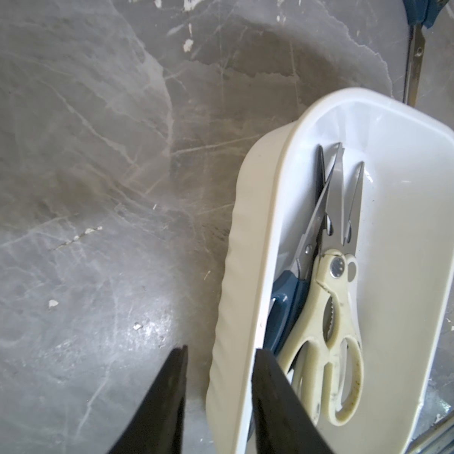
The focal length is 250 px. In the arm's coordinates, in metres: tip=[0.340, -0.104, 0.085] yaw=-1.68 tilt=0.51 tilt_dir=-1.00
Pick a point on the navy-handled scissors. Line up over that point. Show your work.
Navy-handled scissors: pixel (418, 20)
Spot straight below the gripper: (169, 284)
Error right in the image ~ 0.216 m
Error up in the image ~ 0.187 m
Image right, in the arm's axes = (cos(yaw), sin(yaw)) = (cos(-1.68), sin(-1.68)) = (-0.109, -0.994)
Image up, in the arm's axes = (-sin(yaw), cos(yaw)) = (0.994, -0.109)
Move = error right * image right + error up * image up = 0.216 * (-0.109, -0.994) + 0.187 * (0.994, -0.109) = (0.162, -0.235) m
New position = tip + move = (0.340, -0.104) + (0.162, -0.235) = (0.502, -0.339) m
Distance to move = sqrt(0.162**2 + (-0.235)**2) = 0.285 m
Lined up to begin with (within 0.02 m)? 0.285 >= 0.02, so no
